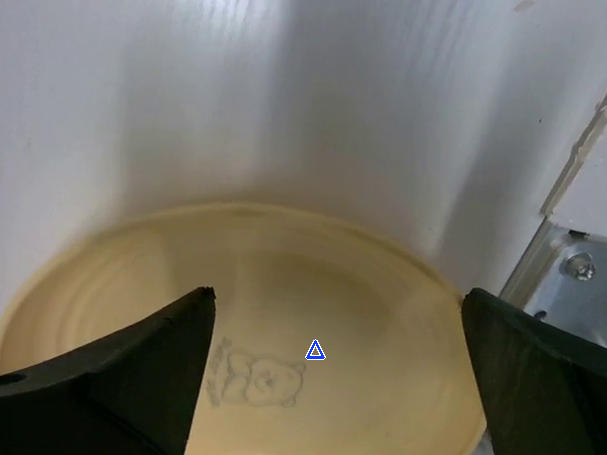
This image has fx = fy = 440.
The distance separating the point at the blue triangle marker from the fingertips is 51 mm.
